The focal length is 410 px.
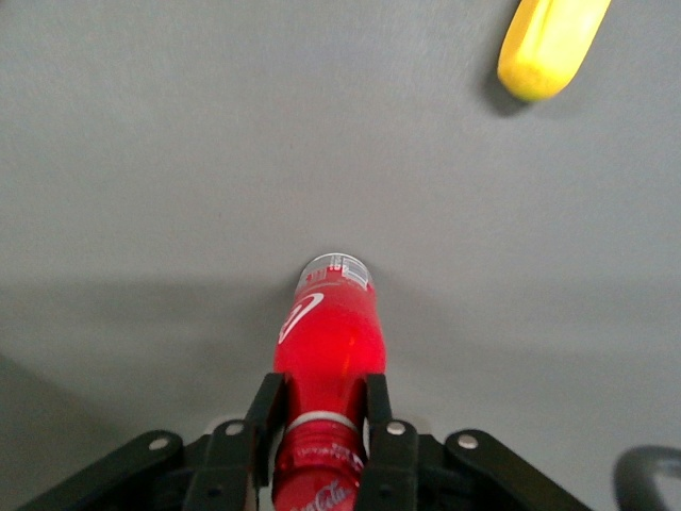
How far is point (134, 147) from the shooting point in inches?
10.44

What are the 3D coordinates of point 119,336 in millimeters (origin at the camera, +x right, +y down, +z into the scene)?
(-162, 58, 292)

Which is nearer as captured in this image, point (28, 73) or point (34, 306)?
point (28, 73)

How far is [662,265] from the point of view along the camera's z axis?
0.993 feet

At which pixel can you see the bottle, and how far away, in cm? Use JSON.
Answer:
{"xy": [328, 331], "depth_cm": 16.6}

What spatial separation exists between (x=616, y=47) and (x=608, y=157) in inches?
2.77

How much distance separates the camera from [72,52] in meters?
0.25

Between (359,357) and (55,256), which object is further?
(55,256)

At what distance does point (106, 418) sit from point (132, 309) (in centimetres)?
9.1

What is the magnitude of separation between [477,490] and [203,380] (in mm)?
253

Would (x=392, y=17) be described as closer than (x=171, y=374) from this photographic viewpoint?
Yes

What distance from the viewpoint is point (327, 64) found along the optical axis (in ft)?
0.86

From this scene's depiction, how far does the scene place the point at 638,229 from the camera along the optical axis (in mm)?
296

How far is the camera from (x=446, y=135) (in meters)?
0.27

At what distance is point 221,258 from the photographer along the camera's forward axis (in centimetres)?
28.4

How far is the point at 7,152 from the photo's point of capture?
261mm

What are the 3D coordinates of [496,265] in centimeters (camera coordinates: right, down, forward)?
(10.9, 0.7, 29.6)

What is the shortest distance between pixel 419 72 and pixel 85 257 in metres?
0.26
